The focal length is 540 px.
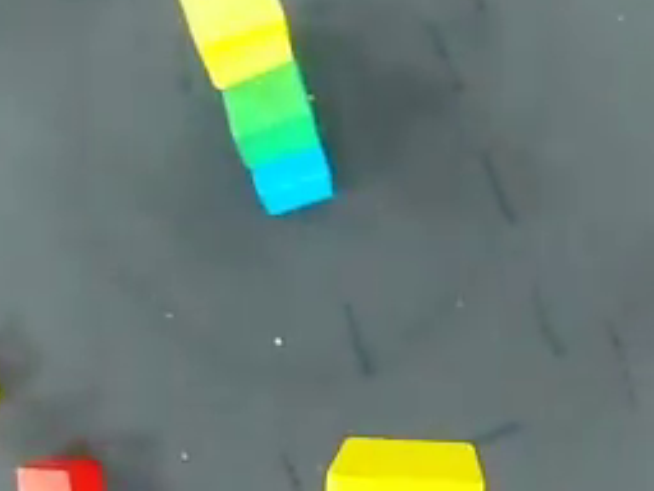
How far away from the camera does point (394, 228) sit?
24.4cm

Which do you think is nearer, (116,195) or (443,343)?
(443,343)

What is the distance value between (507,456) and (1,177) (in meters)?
0.301

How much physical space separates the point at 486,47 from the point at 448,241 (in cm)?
11.1

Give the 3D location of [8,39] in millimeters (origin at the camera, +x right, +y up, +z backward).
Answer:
(-210, 138, -288)

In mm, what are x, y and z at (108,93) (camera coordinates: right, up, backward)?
(-120, 85, -270)

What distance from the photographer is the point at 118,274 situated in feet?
0.808

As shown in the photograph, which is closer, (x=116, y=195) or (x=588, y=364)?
(x=588, y=364)

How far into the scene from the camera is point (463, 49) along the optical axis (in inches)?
10.41

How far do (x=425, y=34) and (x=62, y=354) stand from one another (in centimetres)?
24.3

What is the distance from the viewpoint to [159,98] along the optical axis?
26.7 centimetres

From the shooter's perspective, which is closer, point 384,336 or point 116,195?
point 384,336

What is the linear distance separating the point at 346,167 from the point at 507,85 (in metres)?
0.094

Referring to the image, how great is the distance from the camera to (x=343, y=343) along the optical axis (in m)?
0.233

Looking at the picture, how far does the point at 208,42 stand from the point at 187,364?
138mm

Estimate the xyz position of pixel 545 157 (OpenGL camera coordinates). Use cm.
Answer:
(10.5, 4.6, -24.8)

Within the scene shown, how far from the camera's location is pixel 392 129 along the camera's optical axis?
10.05 inches

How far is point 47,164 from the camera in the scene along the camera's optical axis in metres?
0.263

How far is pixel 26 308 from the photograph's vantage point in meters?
0.246

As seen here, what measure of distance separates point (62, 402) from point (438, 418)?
18.0cm

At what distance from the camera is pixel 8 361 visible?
0.788 feet
